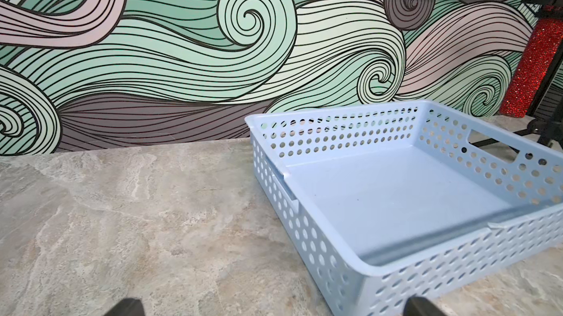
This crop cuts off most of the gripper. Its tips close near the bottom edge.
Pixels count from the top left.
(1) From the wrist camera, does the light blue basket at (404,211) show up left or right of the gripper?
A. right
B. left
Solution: A.
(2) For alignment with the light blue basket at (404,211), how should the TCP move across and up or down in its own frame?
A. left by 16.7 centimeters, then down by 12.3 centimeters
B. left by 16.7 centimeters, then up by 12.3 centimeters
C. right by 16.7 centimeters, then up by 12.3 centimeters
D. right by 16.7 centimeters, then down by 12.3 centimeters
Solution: D.
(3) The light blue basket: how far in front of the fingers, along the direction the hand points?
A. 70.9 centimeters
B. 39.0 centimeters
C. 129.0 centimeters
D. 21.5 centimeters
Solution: D.
